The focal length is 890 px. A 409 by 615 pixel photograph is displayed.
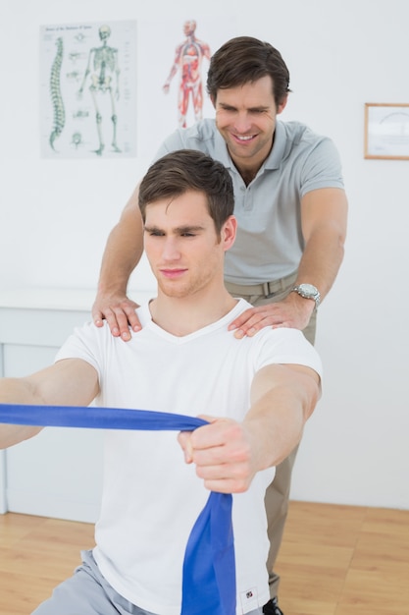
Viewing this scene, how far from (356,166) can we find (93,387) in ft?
6.71

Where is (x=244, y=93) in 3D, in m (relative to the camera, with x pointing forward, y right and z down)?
(2.18, 0.10, -0.52)

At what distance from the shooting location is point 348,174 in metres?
3.51

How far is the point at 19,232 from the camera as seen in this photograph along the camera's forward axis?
392cm

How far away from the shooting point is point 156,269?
5.68ft

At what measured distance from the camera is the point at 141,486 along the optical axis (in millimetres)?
1665

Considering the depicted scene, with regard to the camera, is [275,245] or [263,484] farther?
[275,245]

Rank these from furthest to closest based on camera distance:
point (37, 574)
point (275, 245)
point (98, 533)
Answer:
point (37, 574), point (275, 245), point (98, 533)

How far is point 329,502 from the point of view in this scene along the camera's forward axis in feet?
12.2

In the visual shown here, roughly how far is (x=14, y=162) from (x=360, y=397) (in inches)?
70.4

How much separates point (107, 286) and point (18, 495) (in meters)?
1.60

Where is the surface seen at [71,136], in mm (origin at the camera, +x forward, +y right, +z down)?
(3805, -569, -730)

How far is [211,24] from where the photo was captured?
3582 mm

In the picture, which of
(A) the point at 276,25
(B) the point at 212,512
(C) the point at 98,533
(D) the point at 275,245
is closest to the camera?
(B) the point at 212,512

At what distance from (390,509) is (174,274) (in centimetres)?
226

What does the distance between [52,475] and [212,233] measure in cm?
198

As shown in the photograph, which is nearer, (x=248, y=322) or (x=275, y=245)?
(x=248, y=322)

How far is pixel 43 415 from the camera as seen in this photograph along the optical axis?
133 cm

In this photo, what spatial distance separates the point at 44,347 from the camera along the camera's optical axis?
11.2 ft

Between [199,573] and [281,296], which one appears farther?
[281,296]

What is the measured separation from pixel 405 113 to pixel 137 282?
1279 millimetres

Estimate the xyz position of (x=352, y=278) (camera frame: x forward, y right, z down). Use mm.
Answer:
(3555, 590, -115)

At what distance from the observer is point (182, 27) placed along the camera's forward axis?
11.9 feet
